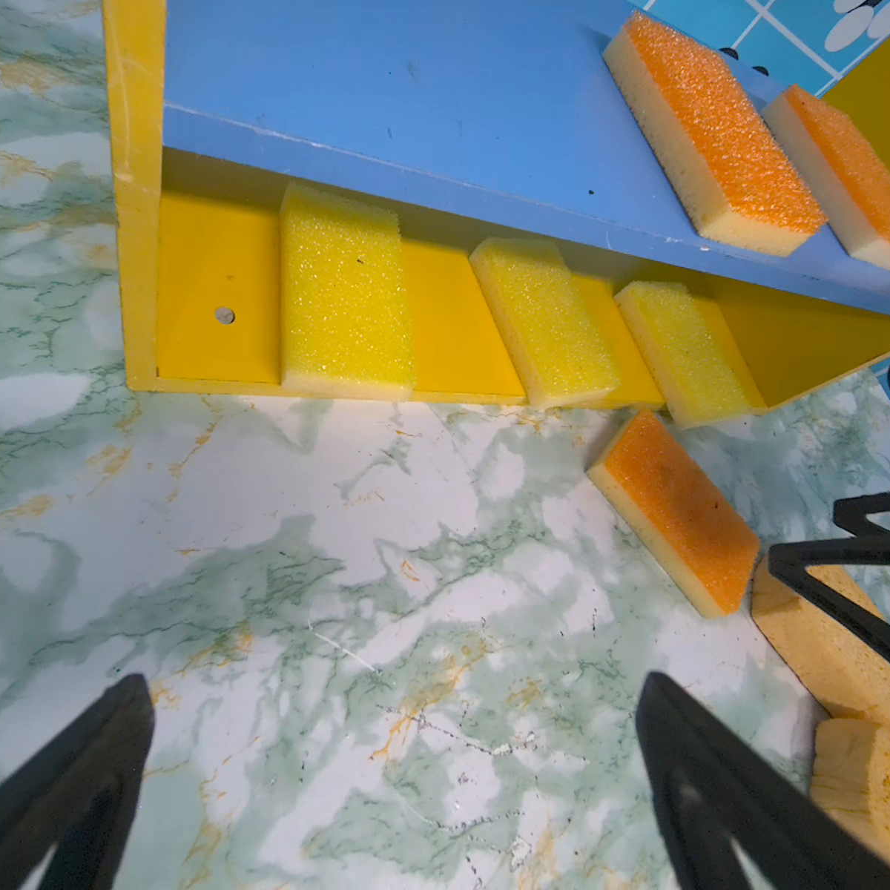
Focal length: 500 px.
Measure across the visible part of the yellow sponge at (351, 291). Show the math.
True size ≈ 7.0 cm
Endpoints: (281, 292), (405, 291)
Size in pixels = √((405 − 281)² + (292 − 291)²) = 124 px
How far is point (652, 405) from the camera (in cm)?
38.3
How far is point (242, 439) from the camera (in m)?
0.248
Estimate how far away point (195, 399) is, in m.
0.246
